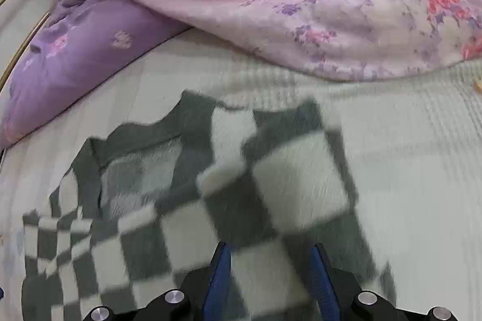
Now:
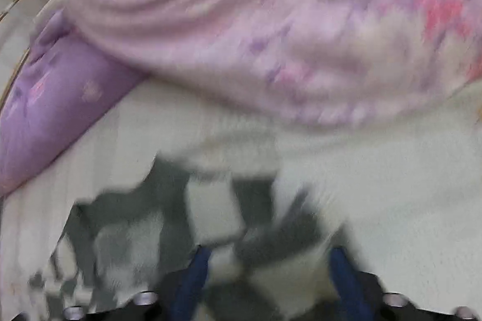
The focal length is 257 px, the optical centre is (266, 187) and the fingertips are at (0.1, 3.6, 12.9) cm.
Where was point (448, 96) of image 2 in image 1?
[445, 67]
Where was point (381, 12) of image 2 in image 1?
out of view
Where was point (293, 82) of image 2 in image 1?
[317, 39]
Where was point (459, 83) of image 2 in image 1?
[455, 59]
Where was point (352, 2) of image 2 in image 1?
out of view
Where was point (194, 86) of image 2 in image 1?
[227, 37]
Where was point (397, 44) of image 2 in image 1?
[404, 19]
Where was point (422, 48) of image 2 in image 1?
[425, 25]
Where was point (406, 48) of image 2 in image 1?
[412, 23]
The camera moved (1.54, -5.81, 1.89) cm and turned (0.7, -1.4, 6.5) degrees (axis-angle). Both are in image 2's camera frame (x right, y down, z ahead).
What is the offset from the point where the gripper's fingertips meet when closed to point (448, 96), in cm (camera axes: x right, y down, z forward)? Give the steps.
Same point in image 1: (445, 67)
Lens distortion: too large to triangulate
Depth by eye ≈ 16.1 cm
Right of the camera ≈ 14.9 cm
Down from the camera ≈ -7.5 cm
From the fingertips = (right, down, depth) − fingertips = (14.9, -7.5, 16.1) − (0.1, 3.6, 12.9) = (14.8, -11.1, 3.2) cm
Is that point where the fingertips would close? no
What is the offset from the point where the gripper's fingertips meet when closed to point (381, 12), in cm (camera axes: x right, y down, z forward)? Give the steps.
Same point in image 1: out of view, so can't triangulate
Depth by eye ≈ 14.4 cm
Right of the camera ≈ 8.6 cm
Down from the camera ≈ -13.1 cm
From the fingertips = (right, down, depth) − fingertips = (8.6, -13.1, 14.4) − (0.1, 3.6, 12.9) = (8.5, -16.7, 1.5) cm
Is that point where the fingertips would close? no
